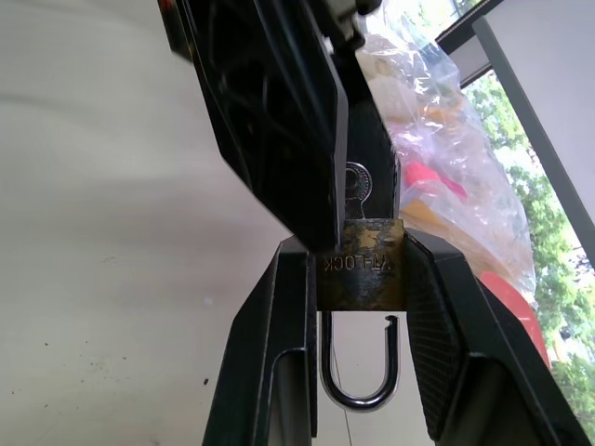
Q1. How far away does the brass padlock at (x=362, y=270) sit from the point where this was shot? Report lengths in centimeters. A rough figure will do. Answer in a sentence.
A1. It's 9 cm away.

Q2. How far away does the spot at pixel (x=361, y=283) sit from the point where this was shot? Report lengths in centimeters. A rough figure will do. Answer in a sentence.
A2. It's 9 cm away.

Q3. How far away does the spot at pixel (x=330, y=225) sit from the point where this was shot? Report lengths in centimeters. A rough figure will do. Answer in a sentence.
A3. It's 9 cm away.

Q4. How far away does the spot at pixel (x=68, y=410) sit from the point where this was shot? Report lengths in centimeters. A rough figure will do. Answer in a sentence.
A4. It's 16 cm away.

Q5. How far away does the spot at pixel (x=234, y=124) sit from the point where this was shot? Report lengths in centimeters. A rough figure will do. Answer in a sentence.
A5. It's 7 cm away.

Q6. How far away does the spot at pixel (x=482, y=194) sit from the point where this was shot? Report lengths in centimeters. A rough figure will do. Answer in a sentence.
A6. It's 44 cm away.

Q7. How far would I have to move to get from the spot at pixel (x=33, y=358) to the brass padlock at (x=362, y=270) in a straight line? Report lengths in centimeters. A rough figure will do. Tell me briefly.
A7. About 15 cm, straight-line.

